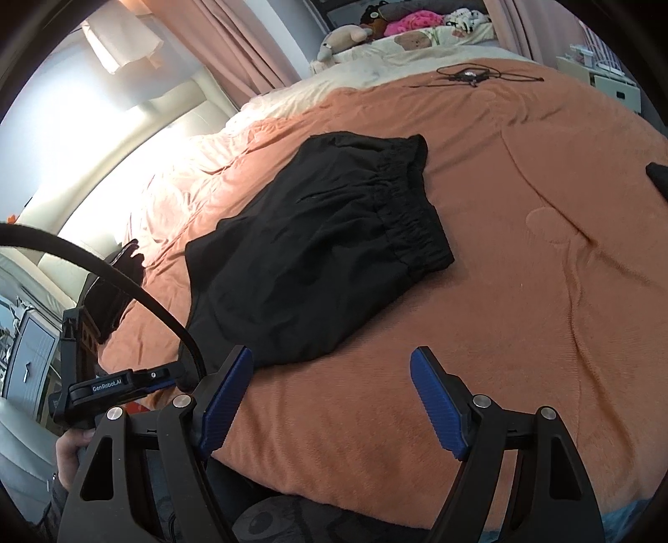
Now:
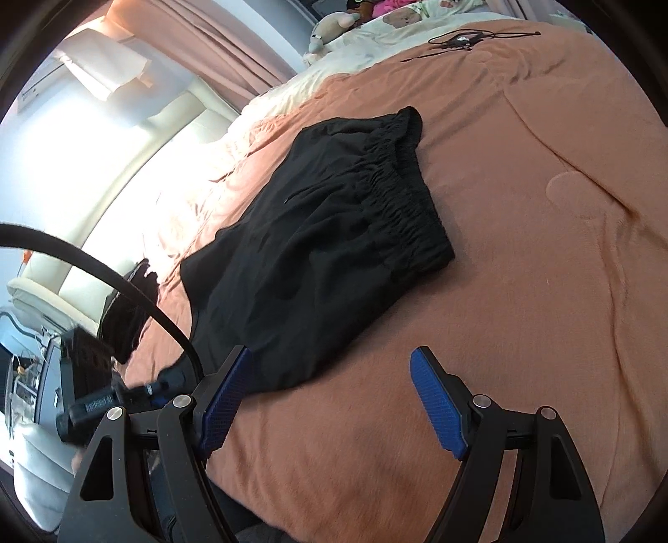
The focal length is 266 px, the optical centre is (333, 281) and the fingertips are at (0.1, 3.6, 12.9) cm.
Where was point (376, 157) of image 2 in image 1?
[390, 175]
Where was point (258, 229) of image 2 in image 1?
[272, 223]
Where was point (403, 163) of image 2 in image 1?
[412, 184]
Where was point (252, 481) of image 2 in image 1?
[268, 450]
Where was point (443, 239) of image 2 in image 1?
[446, 247]
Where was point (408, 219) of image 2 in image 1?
[420, 229]
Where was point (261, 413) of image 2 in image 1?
[278, 385]
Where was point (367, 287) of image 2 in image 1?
[388, 276]
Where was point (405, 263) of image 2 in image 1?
[418, 262]
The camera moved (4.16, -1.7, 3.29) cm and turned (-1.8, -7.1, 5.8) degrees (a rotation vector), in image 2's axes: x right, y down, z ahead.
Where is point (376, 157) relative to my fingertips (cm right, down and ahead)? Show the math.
Same point in image 1: (390, 175)
Lens distortion: small
With the camera's turn undone = (390, 175) rotated by (1.8, 7.1, -5.8) degrees = (414, 154)
Shift in x = 414 − 376 = 38 px
Pixels from centre = 414 − 333 = 81 px
Depth = (focal length × move right − pixels from centre × move ahead) ÷ shift = (266 × 4.16 − 81 × 3.29) ÷ 38 = (1106.56 − 266.49) ÷ 38 = 840.07 ÷ 38 = 22.1 cm
Right of the camera ≈ 4.0 cm
Down from the camera ≈ -11.3 cm
From the fingertips = (right, down, depth) − fingertips = (4.0, -11.3, 22.1) − (0.1, 3.6, 12.9) = (3.9, -14.9, 9.2) cm
Is that point where the fingertips would close? no
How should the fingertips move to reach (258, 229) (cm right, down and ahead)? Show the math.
Same point in image 1: (272, 223)
Lens distortion: small
With the camera's turn undone = (272, 223) rotated by (1.8, 7.1, -5.8) degrees = (300, 220)
Shift in x = 300 − 258 = 42 px
Pixels from centre = 300 − 333 = -33 px
Depth = (focal length × move right − pixels from centre × move ahead) ÷ shift = (266 × 4.16 − (-33) × 3.29) ÷ 42 = (1106.56 − (-108.57)) ÷ 42 = 1215.13 ÷ 42 = 28.9 cm
Right of the camera ≈ -8.5 cm
Down from the camera ≈ -5.9 cm
From the fingertips = (right, down, depth) − fingertips = (-8.5, -5.9, 28.9) − (0.1, 3.6, 12.9) = (-8.6, -9.5, 16.0) cm
Is that point where the fingertips would close? no
